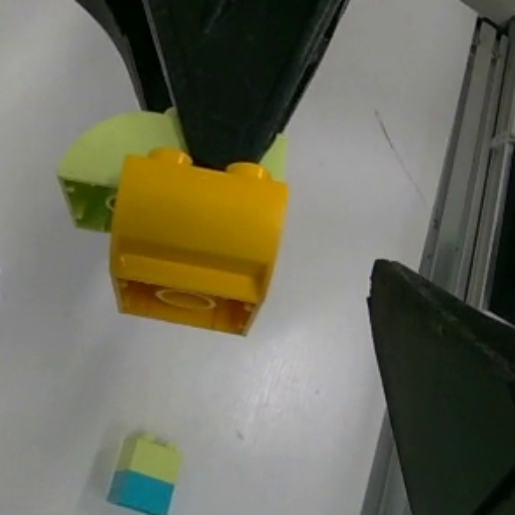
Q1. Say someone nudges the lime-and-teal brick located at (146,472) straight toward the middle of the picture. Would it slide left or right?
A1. right

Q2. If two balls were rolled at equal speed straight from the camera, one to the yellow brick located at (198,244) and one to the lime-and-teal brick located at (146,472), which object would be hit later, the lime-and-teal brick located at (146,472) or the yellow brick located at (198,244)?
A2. the lime-and-teal brick

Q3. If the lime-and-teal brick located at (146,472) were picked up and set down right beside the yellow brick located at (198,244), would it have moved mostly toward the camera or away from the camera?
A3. toward the camera

